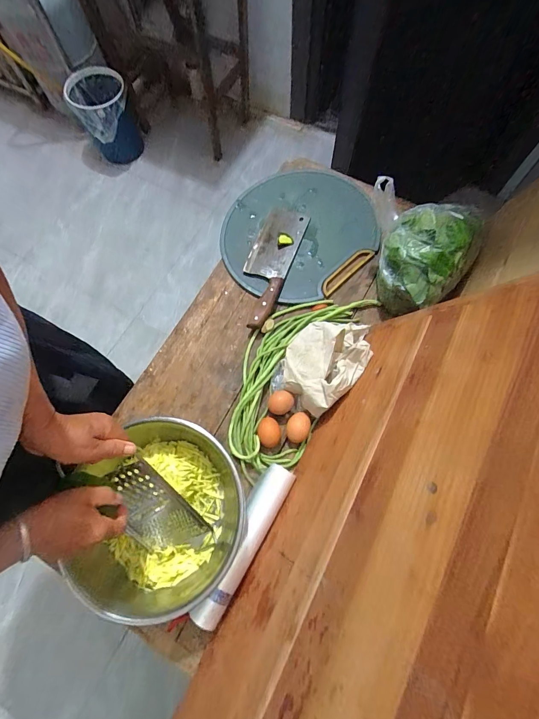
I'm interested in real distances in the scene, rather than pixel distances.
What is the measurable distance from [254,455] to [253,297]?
31.6cm

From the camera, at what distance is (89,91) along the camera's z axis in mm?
1405

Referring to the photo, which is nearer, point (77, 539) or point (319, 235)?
point (77, 539)

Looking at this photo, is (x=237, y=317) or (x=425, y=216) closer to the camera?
(x=425, y=216)

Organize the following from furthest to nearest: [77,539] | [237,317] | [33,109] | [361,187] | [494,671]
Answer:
[33,109]
[361,187]
[237,317]
[77,539]
[494,671]

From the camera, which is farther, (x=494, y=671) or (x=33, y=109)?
(x=33, y=109)

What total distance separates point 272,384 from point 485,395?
36.7 cm

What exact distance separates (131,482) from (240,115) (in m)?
1.78

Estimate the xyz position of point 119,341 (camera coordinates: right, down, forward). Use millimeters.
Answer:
(-584, -71, 1329)

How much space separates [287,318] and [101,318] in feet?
3.20

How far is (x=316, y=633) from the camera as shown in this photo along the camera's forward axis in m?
0.36

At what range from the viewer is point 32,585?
3.682 feet

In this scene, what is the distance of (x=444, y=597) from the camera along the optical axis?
273 mm

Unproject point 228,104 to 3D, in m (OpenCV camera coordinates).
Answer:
(-0.190, -1.187, 1.591)

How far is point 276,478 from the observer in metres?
0.56

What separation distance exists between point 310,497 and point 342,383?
18.3cm

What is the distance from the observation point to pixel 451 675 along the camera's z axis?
0.790ft

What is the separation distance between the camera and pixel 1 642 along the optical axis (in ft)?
3.48

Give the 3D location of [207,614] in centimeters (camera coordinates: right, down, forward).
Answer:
(-9.1, 37.3, 50.0)

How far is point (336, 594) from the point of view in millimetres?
363

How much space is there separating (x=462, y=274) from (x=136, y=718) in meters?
1.46

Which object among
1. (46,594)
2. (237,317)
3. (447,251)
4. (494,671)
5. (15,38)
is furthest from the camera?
(15,38)

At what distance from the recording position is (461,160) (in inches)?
43.91
